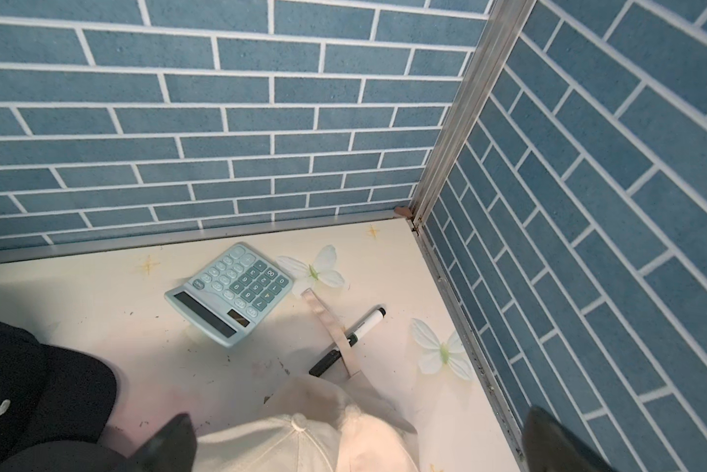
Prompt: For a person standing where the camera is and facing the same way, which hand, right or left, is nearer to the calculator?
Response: Left

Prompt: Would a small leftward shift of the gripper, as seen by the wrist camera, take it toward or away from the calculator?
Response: Toward

